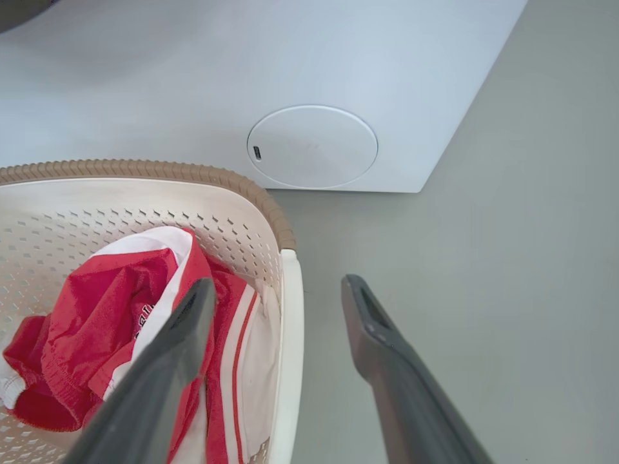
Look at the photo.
I'm checking: point (257, 383) further than 12 cm from the camera? -> Yes.
Find the white washer. Give the pixel, then the depth in cm. -> (182, 83), 19 cm
Need depth of point (587, 228) from the camera. In cm, please. A rough figure will do. Number only. -> 30
